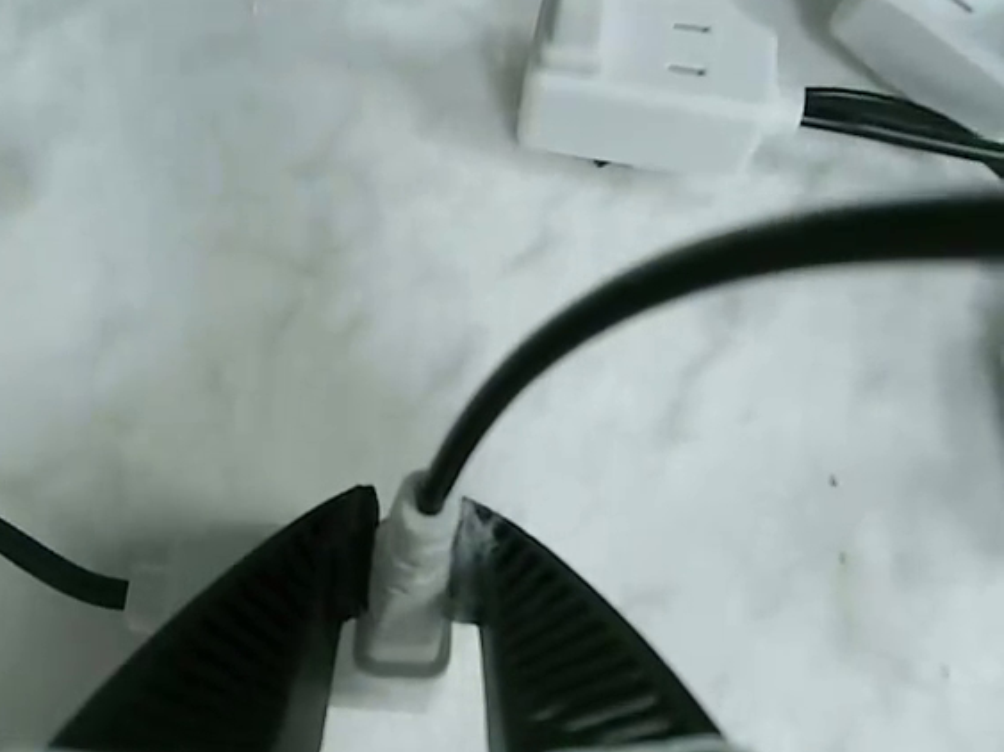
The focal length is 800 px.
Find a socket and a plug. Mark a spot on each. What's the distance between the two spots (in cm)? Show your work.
Socket: at (648, 93), depth ≈ 18.4 cm
Plug: at (402, 592), depth ≈ 12.3 cm
Offset across the image ≈ 11.4 cm
Depth offset = 18.4 − 12.3 = 6.1 cm
Distance = √(offset across the image² + depth offset²) = √(11.4² + 6.1²) = 12.9 cm
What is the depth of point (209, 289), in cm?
19.7
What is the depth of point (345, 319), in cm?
19.9
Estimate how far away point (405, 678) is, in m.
0.131
